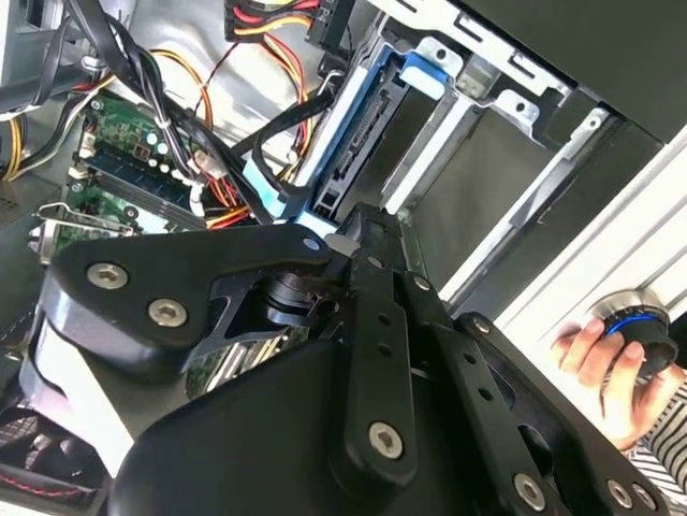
depth of point column 466, row 271: 7.3 inches.
point column 132, row 417 z-depth: 2.5 inches.
extra depth of point column 466, row 333 over point column 515, row 431: 1.4 inches.
range to the disk seen at column 349, row 141: 6.9 inches.
